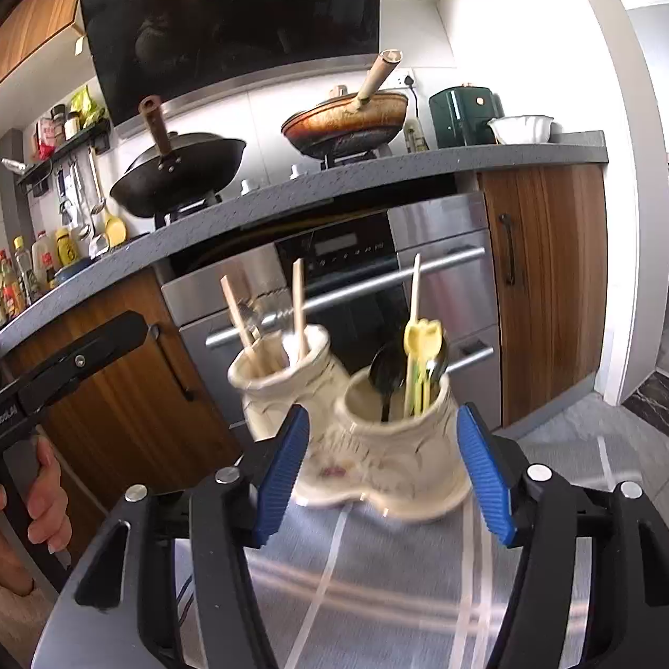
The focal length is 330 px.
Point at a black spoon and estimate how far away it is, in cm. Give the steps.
Location: (388, 370)
Endpoints: (370, 379), (404, 381)
Apparent span = sqrt((404 - 370)^2 + (381 - 379)^2) = 34 px
Physical span: about 2.6 cm
Depth = focal length * physical span / apparent span = 330 * 2.6 / 34 = 25.2 cm
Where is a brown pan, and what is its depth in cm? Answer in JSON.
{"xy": [358, 122], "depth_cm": 59.2}
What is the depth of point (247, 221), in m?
0.422
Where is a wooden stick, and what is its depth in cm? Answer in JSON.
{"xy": [226, 289], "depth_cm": 25.5}
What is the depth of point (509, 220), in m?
0.588
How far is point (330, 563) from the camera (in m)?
0.218
